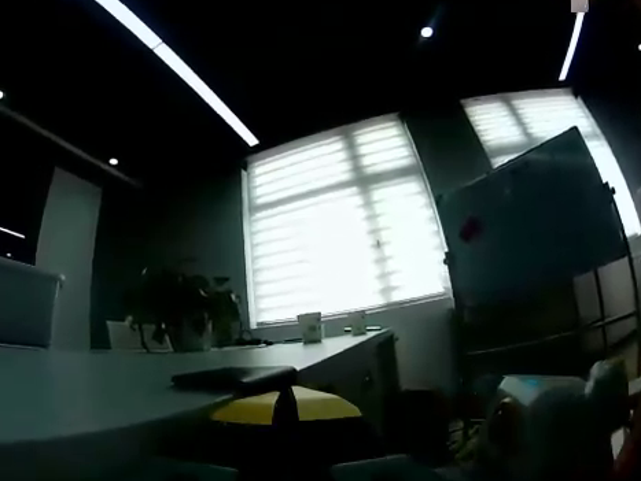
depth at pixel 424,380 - 1.83 metres.
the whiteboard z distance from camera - 1.00 metres.
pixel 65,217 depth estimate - 2.17 metres.
